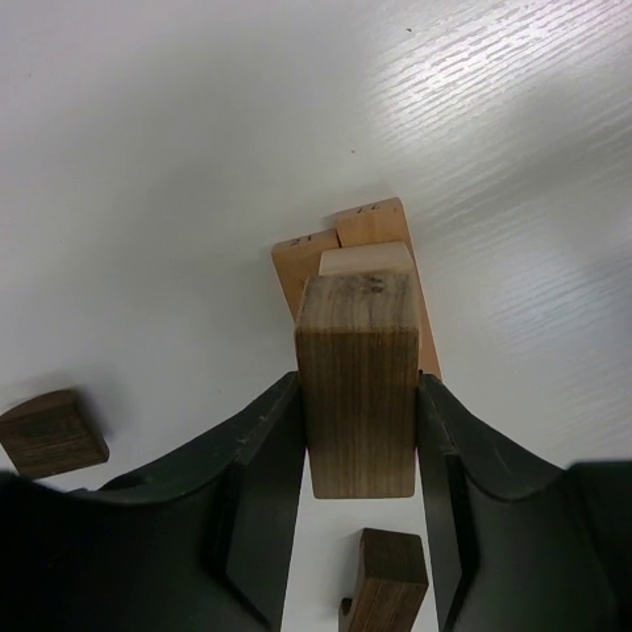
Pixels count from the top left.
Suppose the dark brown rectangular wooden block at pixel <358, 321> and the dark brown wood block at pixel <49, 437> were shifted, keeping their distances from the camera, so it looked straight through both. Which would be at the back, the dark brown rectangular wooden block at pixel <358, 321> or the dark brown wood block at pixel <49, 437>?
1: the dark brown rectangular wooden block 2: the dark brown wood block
2: the dark brown wood block
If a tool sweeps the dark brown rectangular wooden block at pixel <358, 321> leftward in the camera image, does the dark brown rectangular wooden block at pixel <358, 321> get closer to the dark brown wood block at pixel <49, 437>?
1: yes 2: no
1: yes
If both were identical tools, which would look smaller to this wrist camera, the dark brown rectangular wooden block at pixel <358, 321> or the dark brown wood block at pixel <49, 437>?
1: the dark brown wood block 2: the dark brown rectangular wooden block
1: the dark brown wood block
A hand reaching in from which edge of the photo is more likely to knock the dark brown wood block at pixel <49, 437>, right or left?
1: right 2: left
2: left
